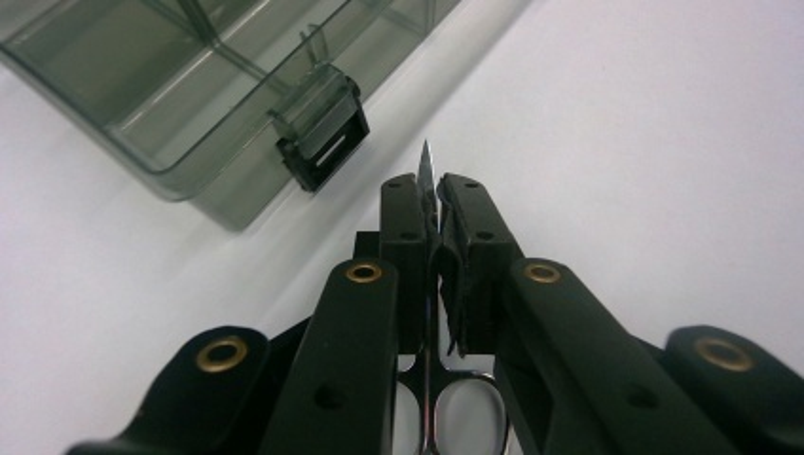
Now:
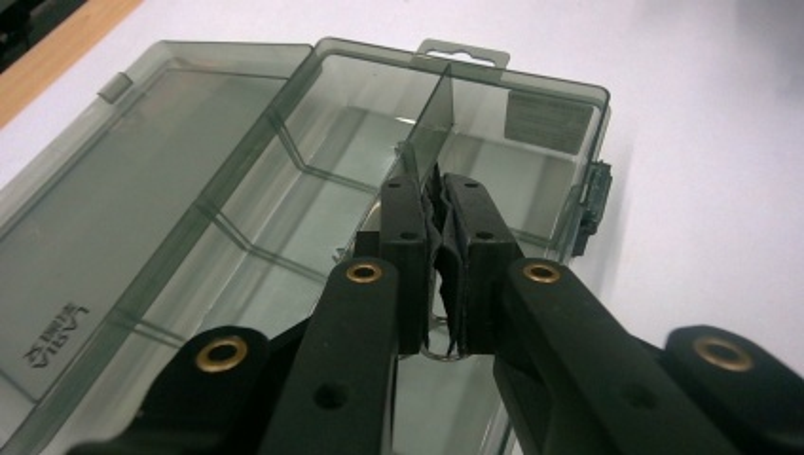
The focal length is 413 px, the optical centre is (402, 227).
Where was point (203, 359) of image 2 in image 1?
on the gripper
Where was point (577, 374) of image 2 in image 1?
on the gripper
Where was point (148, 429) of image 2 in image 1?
on the gripper
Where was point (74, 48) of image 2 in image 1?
out of view
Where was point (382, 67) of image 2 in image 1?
out of view
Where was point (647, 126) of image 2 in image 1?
out of view
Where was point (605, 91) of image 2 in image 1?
out of view
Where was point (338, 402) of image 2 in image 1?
on the gripper
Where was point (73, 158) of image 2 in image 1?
out of view
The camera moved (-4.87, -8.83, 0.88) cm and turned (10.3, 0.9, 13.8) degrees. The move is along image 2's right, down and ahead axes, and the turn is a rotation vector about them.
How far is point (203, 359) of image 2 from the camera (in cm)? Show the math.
Same point in image 1: it moves with the camera, so can't triangulate
Estimated depth ≈ 5.9 cm
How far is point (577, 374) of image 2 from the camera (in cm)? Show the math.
Same point in image 1: it moves with the camera, so can't triangulate
Estimated depth ≈ 5.4 cm
